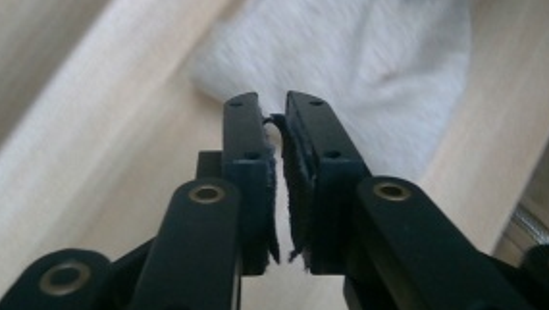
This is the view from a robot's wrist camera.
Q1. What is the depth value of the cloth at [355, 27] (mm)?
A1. 132 millimetres.

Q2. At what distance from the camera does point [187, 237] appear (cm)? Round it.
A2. 6 centimetres.

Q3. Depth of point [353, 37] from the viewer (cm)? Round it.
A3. Close to 13 centimetres.

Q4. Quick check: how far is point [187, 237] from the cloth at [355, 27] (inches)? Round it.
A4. About 4 inches, straight-line.

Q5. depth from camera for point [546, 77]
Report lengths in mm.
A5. Estimated at 185 millimetres.

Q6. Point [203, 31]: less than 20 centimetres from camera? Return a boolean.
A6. true

